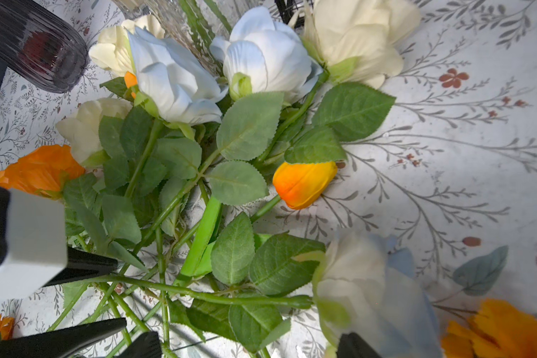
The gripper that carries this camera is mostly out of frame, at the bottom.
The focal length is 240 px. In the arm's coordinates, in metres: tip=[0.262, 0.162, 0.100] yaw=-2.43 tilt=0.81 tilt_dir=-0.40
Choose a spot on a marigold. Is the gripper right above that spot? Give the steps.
Marigold: at (39, 173)
Where the gripper would land: (305, 312)
Offset right in the image ≈ -0.295 m
Offset up in the image ≈ 0.129 m
Image right, in the arm's axes = (cos(yaw), sin(yaw)) = (cos(-2.43), sin(-2.43)) = (-0.757, -0.653)
Image up, in the arm's axes = (-sin(yaw), cos(yaw)) = (0.653, -0.757)
Move = offset right × image right + offset up × image up = -0.295 × (-0.757, -0.653) + 0.129 × (0.653, -0.757) = (0.308, 0.095) m
Target = tip + move = (0.262, 0.162) + (0.308, 0.095) = (0.570, 0.257) m
Length of the move = √(0.308² + 0.095²) = 0.322 m
Lined up (within 0.02 m)? 0.322 ≥ 0.02, so no
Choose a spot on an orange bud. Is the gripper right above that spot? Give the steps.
Orange bud: at (300, 181)
Where the gripper would land: (305, 312)
Offset right in the image ≈ 0.008 m, ignoring height (the point only appears left of the landing spot because of the viewpoint)
Offset up in the image ≈ 0.083 m
Image right, in the arm's axes = (cos(yaw), sin(yaw)) = (cos(-2.43), sin(-2.43)) = (-0.757, -0.653)
Image up, in the arm's axes = (-sin(yaw), cos(yaw)) = (0.653, -0.757)
Move = offset right × image right + offset up × image up = 0.008 × (-0.757, -0.653) + 0.083 × (0.653, -0.757) = (0.048, -0.068) m
Target = tip + move = (0.262, 0.162) + (0.048, -0.068) = (0.310, 0.094) m
Length of the move = √(0.048² + (-0.068)²) = 0.083 m
Lined up (within 0.02 m)? 0.083 ≥ 0.02, so no
